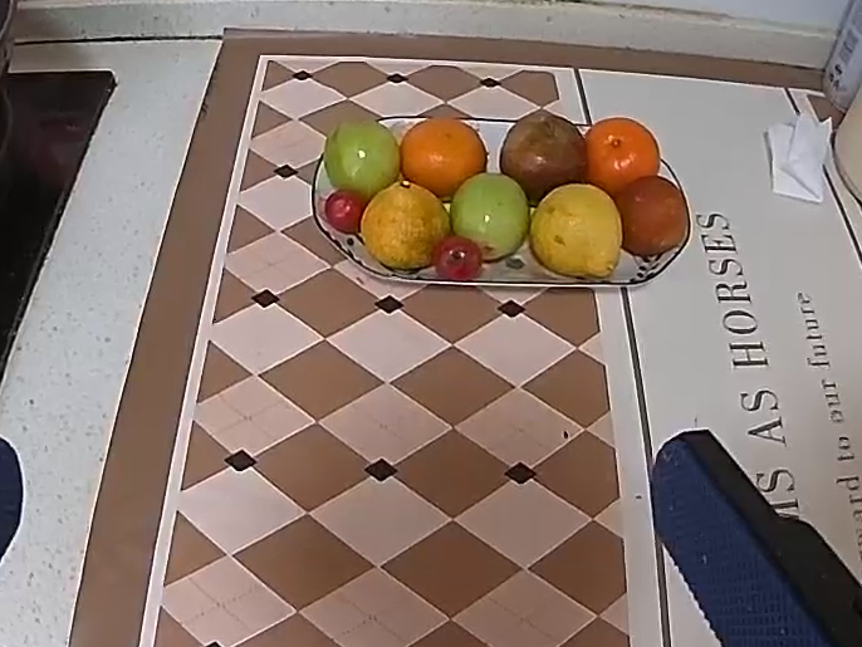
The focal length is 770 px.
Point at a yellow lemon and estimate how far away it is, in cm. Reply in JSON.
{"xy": [574, 233], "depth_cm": 48.4}
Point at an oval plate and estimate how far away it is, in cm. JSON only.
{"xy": [504, 271], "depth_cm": 52.3}
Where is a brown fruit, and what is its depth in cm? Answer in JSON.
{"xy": [539, 153], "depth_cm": 53.4}
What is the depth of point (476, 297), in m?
0.53
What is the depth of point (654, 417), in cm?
45.5
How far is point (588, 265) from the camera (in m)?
0.48
